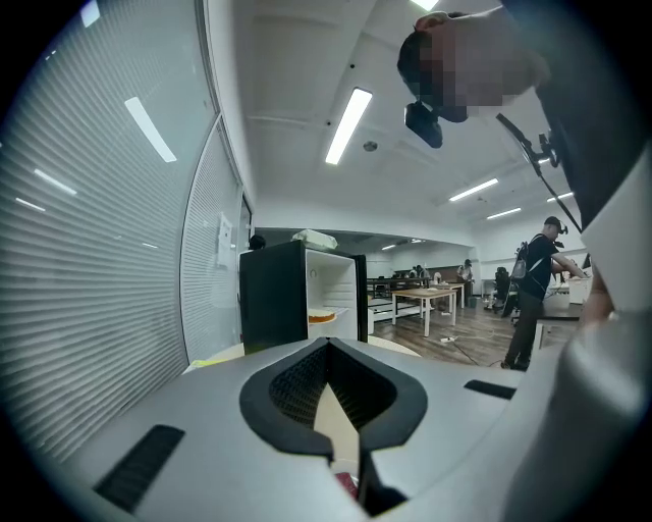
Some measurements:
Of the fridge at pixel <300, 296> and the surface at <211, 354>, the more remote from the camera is the surface at <211, 354>.
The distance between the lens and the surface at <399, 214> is 12 ft.
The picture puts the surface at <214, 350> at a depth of 3 ft.
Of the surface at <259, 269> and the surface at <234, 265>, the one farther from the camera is the surface at <234, 265>.
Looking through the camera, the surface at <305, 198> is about 10 ft away.
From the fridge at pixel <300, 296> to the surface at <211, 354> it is 4 ft.
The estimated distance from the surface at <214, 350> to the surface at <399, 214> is 15 ft.
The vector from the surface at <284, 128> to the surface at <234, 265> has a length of 8 ft.
